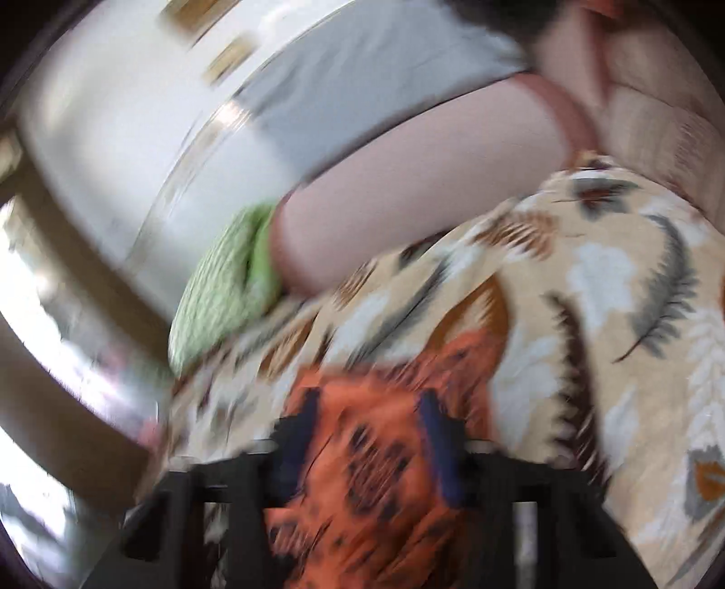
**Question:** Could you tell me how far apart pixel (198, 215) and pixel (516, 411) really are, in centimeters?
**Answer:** Somewhere around 111.0 cm.

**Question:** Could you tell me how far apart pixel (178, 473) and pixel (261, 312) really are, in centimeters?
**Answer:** Somewhere around 61.7 cm.

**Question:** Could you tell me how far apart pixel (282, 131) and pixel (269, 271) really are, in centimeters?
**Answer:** Somewhere around 36.0 cm.

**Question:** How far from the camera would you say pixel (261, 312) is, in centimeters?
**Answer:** Maybe 64.3 cm.

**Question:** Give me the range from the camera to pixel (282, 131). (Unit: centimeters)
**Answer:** It's about 54.6 cm away.

